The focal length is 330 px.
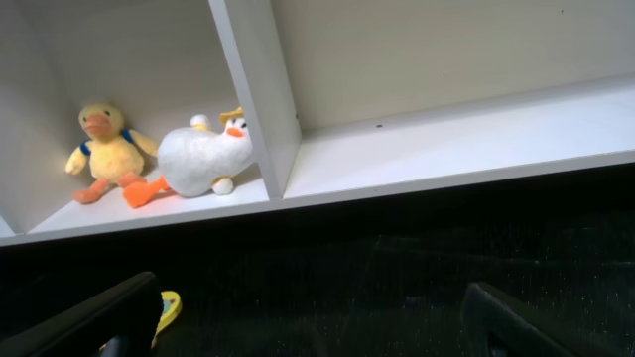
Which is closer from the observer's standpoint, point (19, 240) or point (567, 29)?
point (19, 240)

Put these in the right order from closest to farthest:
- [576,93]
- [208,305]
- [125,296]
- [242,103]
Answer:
[125,296] → [242,103] → [208,305] → [576,93]

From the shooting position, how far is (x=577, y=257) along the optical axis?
0.960 ft

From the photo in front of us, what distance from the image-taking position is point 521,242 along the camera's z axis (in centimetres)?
32.1

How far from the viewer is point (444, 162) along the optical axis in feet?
1.037

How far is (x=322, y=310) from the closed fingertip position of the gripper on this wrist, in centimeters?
22.0

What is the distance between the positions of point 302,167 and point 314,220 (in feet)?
0.281

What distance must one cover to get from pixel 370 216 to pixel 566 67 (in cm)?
33.0

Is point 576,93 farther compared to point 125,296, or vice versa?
point 576,93

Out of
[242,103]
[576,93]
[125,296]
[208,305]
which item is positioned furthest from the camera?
[576,93]

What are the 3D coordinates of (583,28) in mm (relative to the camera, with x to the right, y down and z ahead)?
(339, -194, 408)

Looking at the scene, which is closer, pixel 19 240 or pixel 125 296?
pixel 125 296

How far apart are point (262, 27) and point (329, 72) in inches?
5.05

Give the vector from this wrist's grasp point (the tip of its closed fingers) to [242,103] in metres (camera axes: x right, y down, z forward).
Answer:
(-0.063, -0.097, 0.177)

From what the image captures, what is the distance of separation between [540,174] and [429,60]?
221mm

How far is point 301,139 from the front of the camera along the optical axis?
458 mm

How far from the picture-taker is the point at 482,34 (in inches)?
16.37

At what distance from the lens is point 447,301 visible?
0.281m

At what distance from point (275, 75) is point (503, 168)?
0.251 m

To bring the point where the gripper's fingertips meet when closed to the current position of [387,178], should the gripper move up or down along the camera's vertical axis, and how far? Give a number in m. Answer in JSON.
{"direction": "up", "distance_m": 0.033}

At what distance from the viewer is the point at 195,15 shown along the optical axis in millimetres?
399

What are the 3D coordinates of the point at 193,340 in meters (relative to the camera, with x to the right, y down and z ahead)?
(-0.114, 0.149, 0.302)

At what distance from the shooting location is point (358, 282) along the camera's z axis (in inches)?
12.64

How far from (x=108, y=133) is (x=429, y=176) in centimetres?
40.3

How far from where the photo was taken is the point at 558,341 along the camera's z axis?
0.064 metres

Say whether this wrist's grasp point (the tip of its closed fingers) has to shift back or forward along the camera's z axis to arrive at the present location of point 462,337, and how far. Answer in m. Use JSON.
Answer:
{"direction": "forward", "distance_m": 0.151}

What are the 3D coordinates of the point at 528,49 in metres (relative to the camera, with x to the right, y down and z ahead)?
(0.278, -0.173, 0.422)
